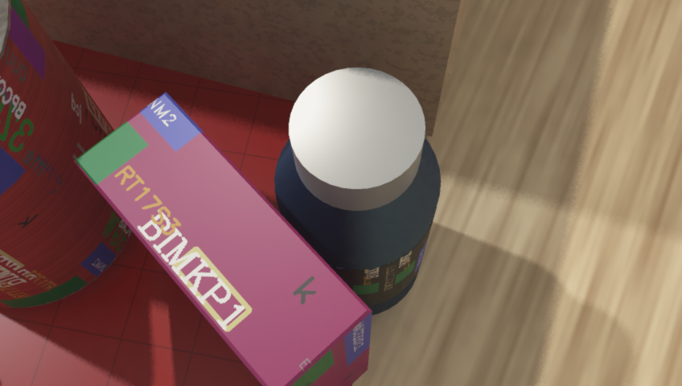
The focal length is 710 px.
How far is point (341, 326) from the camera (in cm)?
15.0
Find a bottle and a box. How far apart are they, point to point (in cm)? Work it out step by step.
Bottle: pixel (361, 181), depth ≈ 15.1 cm
Box: pixel (231, 251), depth ≈ 15.7 cm
Gap across the image ≈ 3.2 cm
Depth gap = 15.7 - 15.1 = 0.6 cm
Distance = sqrt(gap across the image^2 + depth gap^2) = sqrt(3.2^2 + 0.6^2) = 3.3 cm
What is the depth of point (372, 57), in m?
0.225
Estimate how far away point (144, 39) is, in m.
0.259
